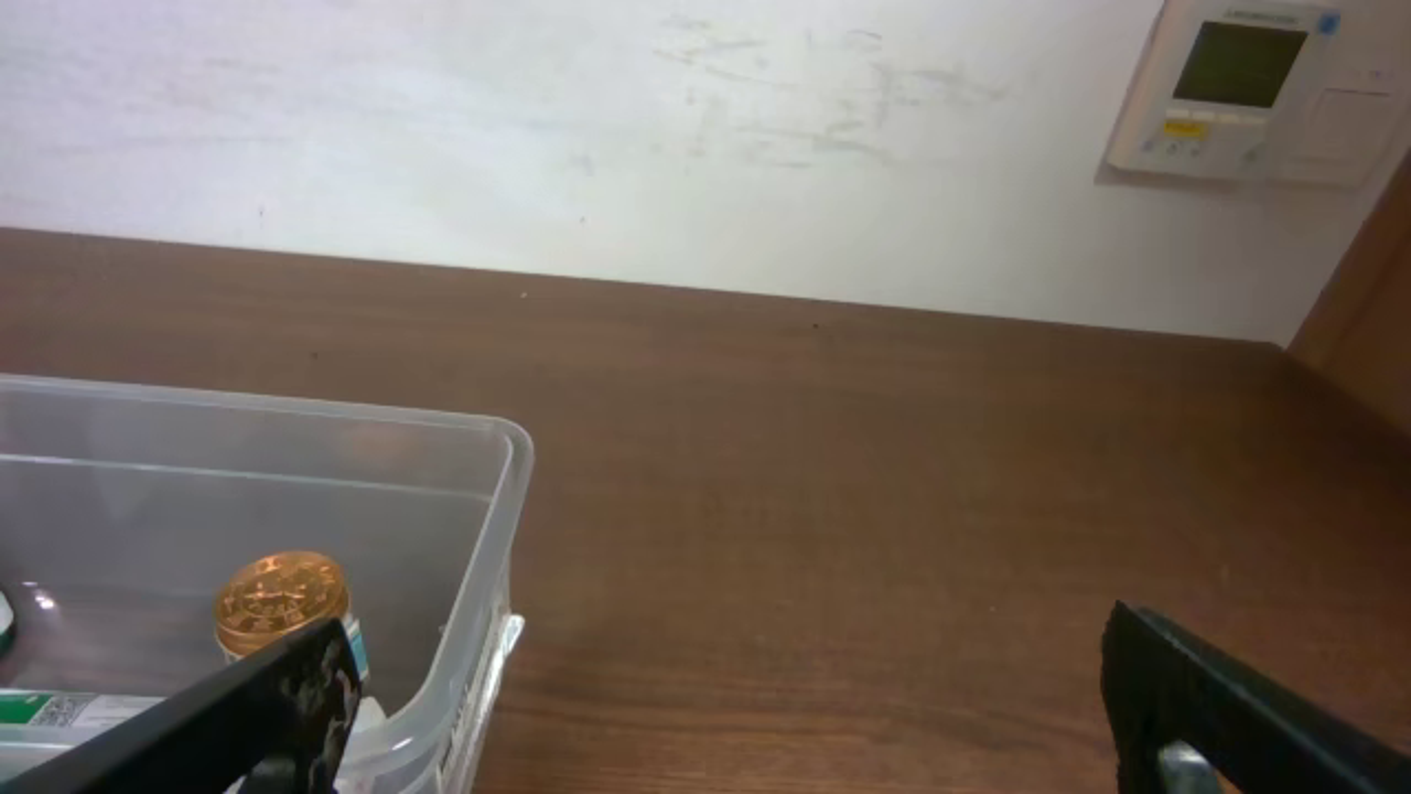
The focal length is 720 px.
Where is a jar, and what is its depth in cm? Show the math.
Position in the image: (287, 592)
Edges: (217, 598), (355, 618)
Size in pixels = sqrt((355 - 217)**2 + (618 - 598)**2) = 139 px
Actual size ~ 4.4 cm
Distance from the camera = focal length * actual size / size in pixels = 720 * 4.4 / 139 = 22.8 cm
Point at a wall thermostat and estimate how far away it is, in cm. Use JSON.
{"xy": [1222, 120], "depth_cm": 53.9}
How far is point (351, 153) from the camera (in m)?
0.564
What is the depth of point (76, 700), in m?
0.222
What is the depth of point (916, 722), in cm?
28.6
